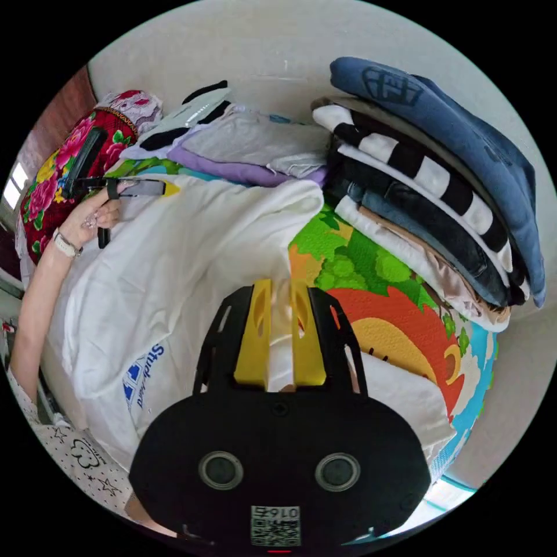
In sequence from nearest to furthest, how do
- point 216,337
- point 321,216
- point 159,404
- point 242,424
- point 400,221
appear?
point 242,424
point 216,337
point 159,404
point 400,221
point 321,216

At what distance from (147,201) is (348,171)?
360mm

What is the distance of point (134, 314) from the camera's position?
6.95 inches

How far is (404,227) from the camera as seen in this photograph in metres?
0.194

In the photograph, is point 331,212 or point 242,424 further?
point 331,212

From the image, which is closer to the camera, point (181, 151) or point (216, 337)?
point (216, 337)

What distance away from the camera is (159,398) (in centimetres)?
14.8

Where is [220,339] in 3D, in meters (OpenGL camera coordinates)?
(-0.029, -0.027, -0.073)

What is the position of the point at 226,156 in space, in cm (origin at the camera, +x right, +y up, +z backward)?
(-10.7, 25.1, -25.7)

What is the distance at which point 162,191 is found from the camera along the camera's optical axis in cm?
23.1

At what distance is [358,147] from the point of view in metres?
0.140

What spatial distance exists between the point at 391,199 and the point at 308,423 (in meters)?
0.245

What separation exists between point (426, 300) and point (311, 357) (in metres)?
0.282

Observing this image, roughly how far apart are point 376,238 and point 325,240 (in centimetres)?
8.6

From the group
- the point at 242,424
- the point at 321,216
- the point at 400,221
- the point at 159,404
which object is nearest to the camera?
the point at 242,424

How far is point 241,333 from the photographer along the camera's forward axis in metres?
0.076

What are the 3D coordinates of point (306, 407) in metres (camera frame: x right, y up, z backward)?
(0.009, -0.041, -0.045)

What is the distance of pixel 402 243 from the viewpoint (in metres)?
0.213

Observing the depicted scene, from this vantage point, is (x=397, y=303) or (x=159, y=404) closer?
(x=159, y=404)

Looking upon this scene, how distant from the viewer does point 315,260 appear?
0.225 m

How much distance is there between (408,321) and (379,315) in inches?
2.30

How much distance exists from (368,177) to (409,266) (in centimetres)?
16.1

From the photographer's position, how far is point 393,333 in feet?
0.639
